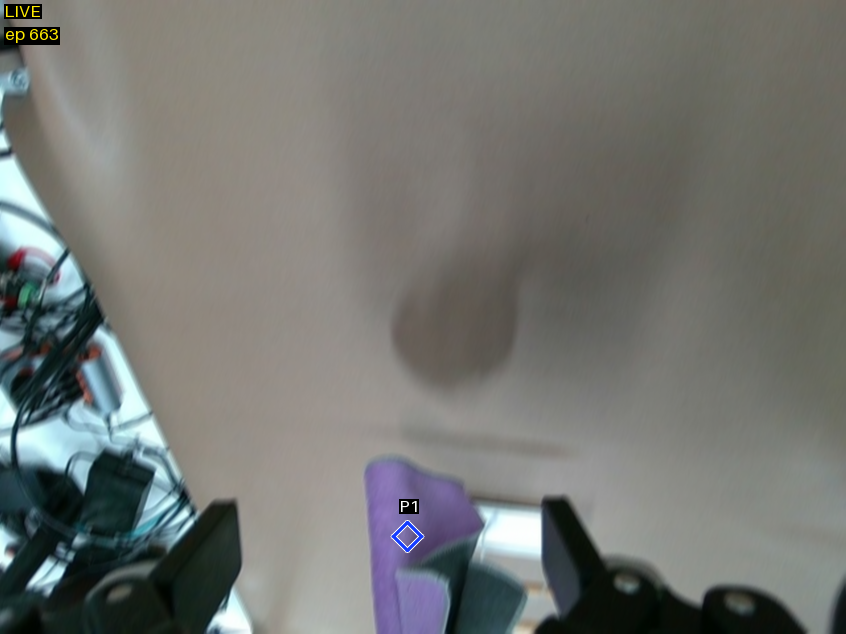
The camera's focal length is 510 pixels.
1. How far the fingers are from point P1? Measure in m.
0.173 m.
